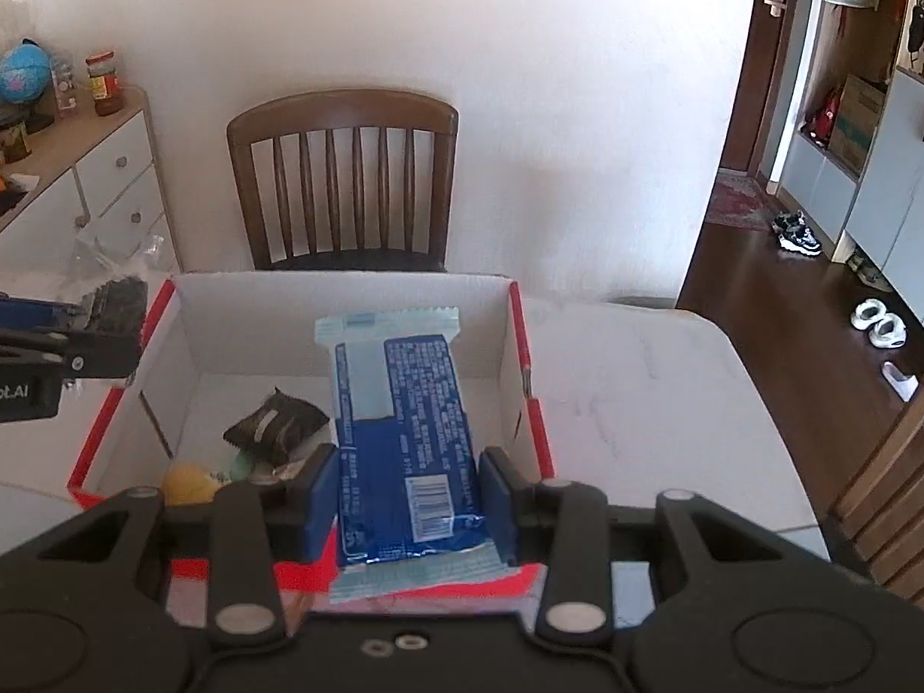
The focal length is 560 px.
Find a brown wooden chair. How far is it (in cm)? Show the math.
Position in the image: (343, 174)
Edge pixels: (235, 178), (452, 180)
Size in pixels = √((452 - 235)² + (180 - 178)²) = 217 px
Physical size ≈ 43.7 cm
Depth = focal length × physical size / size in pixels = 560 × 43.7 / 217 = 112.8 cm
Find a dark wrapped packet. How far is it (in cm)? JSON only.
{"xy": [275, 427], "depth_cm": 40.4}
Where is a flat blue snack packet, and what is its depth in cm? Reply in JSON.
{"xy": [403, 430], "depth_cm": 14.7}
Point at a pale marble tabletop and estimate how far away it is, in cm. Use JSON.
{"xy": [636, 408], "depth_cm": 46.4}
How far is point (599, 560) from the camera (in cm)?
6.8
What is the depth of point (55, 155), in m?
0.867
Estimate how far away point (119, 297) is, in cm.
21.2
